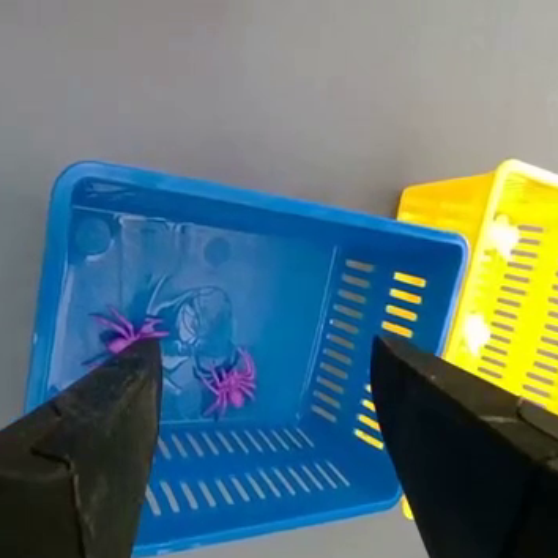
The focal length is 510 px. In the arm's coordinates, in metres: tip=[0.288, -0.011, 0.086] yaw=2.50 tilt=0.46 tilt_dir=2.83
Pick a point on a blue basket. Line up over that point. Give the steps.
Blue basket: pixel (235, 363)
Going straight down, the gripper lands at: (137, 281)
Gap right in the picture ≈ 0.043 m
Gap up in the picture ≈ -0.039 m
Picture right, in the arm's axes = (cos(yaw), sin(yaw)) = (cos(2.50), sin(2.50)) = (-0.801, 0.598)
Picture up, in the arm's axes = (-sin(yaw), cos(yaw)) = (-0.598, -0.801)
Move = gap right × picture right + gap up × picture up = 0.043 × (-0.801, 0.598) + (-0.039) × (-0.598, -0.801) = (-0.011, 0.057) m
Goal = tip + move = (0.288, -0.011) + (-0.011, 0.057) = (0.277, 0.046) m
Distance to move = √((-0.011)² + 0.057²) = 0.058 m
Lined up before moving (within 0.02 m)? 0.058 ≥ 0.02, so no
